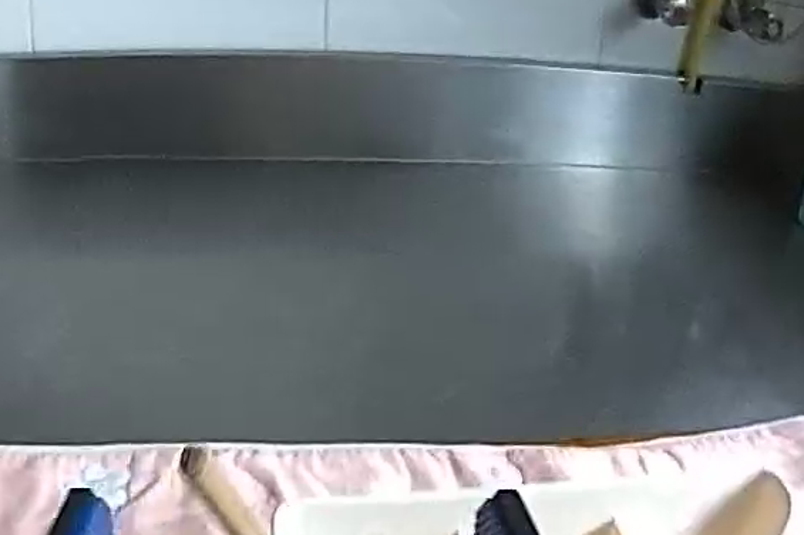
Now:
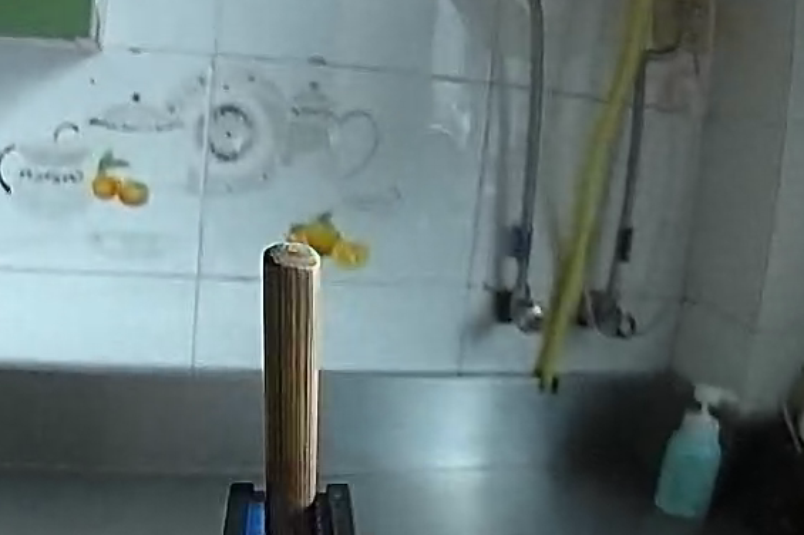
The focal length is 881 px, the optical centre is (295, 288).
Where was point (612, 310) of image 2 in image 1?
[758, 11]
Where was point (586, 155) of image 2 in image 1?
out of view
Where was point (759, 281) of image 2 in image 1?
out of view
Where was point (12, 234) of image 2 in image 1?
out of view
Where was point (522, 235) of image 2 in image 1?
out of view
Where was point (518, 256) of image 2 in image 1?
out of view
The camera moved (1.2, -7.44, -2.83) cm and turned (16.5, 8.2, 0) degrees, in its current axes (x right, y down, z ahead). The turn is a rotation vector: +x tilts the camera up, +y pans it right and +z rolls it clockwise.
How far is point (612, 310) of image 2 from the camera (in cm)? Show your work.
In image 1: (758, 11)
Lens distortion: too large to triangulate
Depth by eye ≈ 107.6 cm
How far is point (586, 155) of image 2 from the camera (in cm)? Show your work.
In image 1: out of view, so can't triangulate
Depth by eye ≈ 105.0 cm
